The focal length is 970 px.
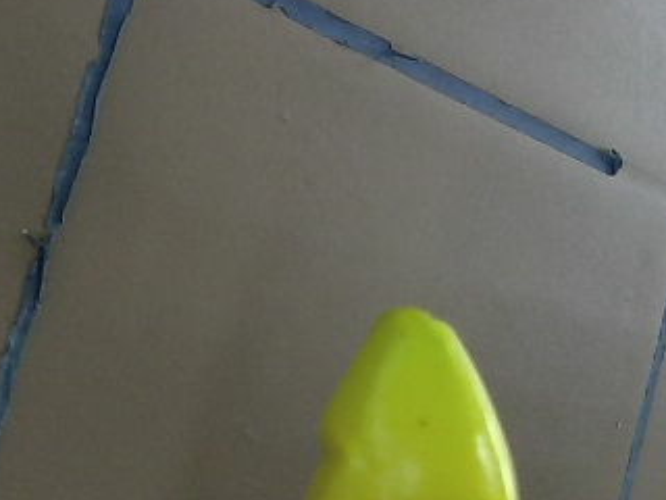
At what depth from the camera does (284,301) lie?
1.276 ft

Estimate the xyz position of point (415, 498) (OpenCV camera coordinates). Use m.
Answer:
(0.011, 0.034, 0.134)

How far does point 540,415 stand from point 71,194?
29.5 cm

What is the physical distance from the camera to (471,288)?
463 mm

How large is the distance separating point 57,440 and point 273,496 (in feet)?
0.343

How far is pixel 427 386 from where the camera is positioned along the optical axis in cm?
14.0

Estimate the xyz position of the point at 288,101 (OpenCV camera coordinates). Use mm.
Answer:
(-17, -58, 373)

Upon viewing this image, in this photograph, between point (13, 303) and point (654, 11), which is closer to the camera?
point (13, 303)

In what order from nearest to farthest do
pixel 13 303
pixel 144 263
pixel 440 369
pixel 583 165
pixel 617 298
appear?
pixel 440 369 < pixel 13 303 < pixel 144 263 < pixel 583 165 < pixel 617 298

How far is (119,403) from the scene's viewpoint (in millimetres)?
346

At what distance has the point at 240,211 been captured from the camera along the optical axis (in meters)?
0.367

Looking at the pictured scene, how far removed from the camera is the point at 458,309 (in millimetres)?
460

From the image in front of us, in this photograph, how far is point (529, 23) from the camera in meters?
0.460

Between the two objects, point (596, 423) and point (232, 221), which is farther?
point (596, 423)

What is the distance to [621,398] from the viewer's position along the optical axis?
565mm

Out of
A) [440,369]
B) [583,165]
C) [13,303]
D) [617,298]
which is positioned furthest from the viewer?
[617,298]

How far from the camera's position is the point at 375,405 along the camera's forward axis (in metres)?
0.140

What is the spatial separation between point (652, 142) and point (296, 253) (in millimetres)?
256

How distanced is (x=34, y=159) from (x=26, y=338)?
0.059 metres

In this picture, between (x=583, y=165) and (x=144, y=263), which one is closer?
(x=144, y=263)

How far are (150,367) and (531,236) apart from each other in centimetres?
21.8

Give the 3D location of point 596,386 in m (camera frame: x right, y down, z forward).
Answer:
(0.145, 0.075, 0.545)
